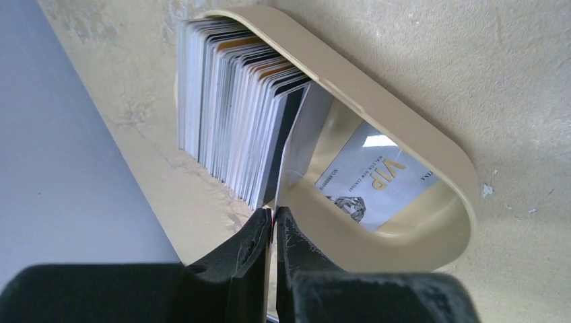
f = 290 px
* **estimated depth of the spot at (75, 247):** 38.7cm
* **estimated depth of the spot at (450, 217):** 16.6cm
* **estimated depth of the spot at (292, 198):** 21.0cm
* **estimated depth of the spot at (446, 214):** 16.9cm
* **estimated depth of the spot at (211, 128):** 16.2cm
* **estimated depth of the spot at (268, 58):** 13.6cm
